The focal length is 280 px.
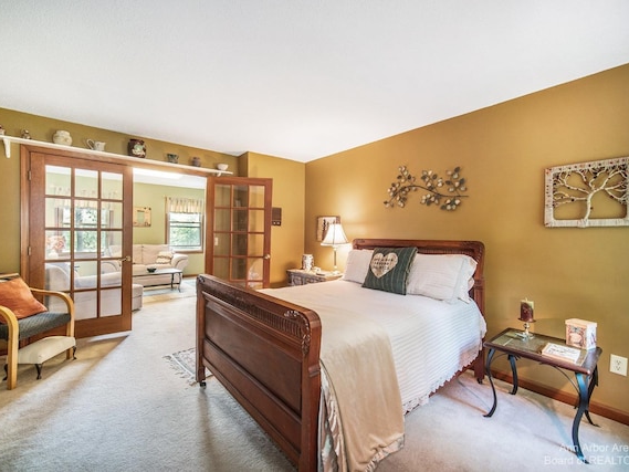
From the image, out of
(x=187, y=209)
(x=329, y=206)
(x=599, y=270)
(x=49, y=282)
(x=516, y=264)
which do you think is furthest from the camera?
(x=187, y=209)

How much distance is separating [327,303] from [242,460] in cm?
103

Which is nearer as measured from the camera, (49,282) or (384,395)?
(384,395)

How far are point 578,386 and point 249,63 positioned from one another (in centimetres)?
289

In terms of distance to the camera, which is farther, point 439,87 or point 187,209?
point 187,209

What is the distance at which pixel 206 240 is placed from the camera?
3.80 metres

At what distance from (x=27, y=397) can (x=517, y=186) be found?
4246mm

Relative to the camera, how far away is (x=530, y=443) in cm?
174

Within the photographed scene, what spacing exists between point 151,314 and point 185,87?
334 cm

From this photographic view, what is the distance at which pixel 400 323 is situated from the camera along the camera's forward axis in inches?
69.0

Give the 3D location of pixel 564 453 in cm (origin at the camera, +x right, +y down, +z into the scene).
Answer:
(144, 126, 167)

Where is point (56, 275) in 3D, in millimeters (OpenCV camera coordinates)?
(-2864, 441, 2946)

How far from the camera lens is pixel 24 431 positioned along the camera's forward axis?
1.64 metres

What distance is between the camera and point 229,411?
1.94 metres

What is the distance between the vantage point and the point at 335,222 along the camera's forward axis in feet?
13.3

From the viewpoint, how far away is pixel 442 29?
1.65 metres

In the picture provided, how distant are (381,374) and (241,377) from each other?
0.88m

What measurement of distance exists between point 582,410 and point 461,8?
232cm

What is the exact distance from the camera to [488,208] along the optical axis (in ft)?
8.61

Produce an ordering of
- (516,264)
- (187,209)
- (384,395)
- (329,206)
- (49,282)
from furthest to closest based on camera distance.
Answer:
(187,209), (329,206), (49,282), (516,264), (384,395)

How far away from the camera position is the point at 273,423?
1.47 meters

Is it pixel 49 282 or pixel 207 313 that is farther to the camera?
pixel 49 282

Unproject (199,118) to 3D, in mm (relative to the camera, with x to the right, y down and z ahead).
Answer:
(-1237, -1253, 2908)
